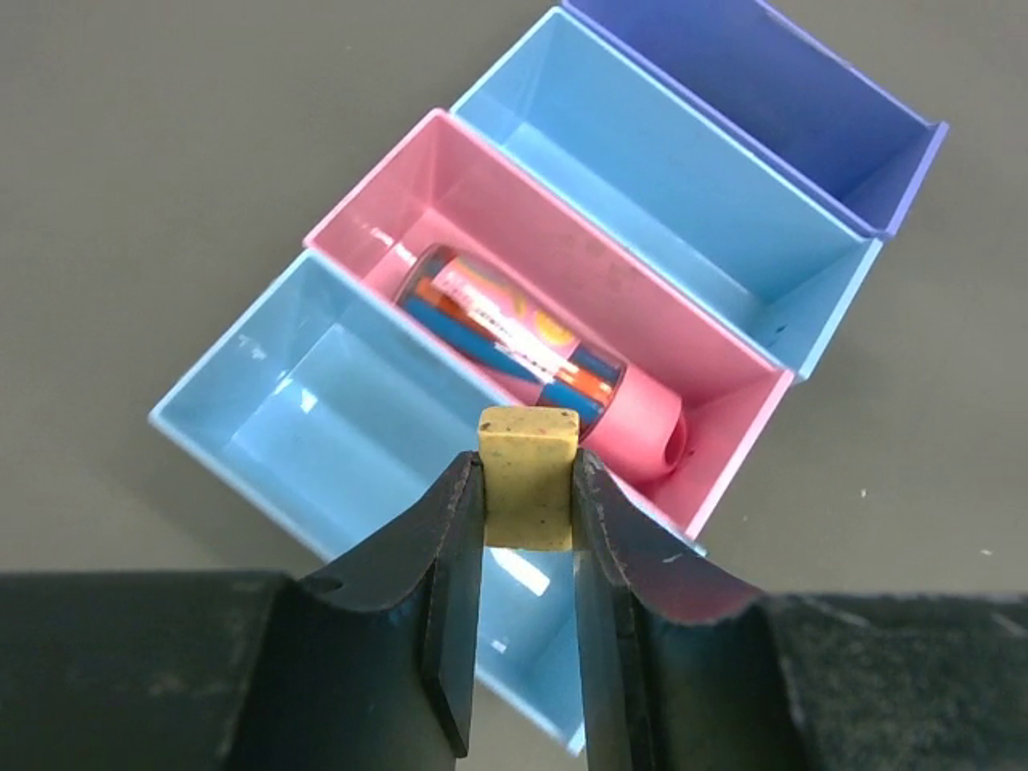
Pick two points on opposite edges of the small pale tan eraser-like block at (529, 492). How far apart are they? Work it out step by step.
Real size ≈ 3.3 cm
Opposite edges: (529, 407), (529, 548)
Size in the image = 548 - 407 = 141 px
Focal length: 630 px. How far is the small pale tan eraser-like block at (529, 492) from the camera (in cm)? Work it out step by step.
Depth = focal length · real size / size in the image = 630 · 3.3 / 141 = 14.7 cm
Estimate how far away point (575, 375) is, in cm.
25.1
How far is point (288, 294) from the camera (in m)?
0.217
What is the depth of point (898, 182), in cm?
27.6
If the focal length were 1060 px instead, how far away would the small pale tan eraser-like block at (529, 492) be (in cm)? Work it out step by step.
Depth = focal length · real size / size in the image = 1060 · 3.3 / 141 = 24.8 cm
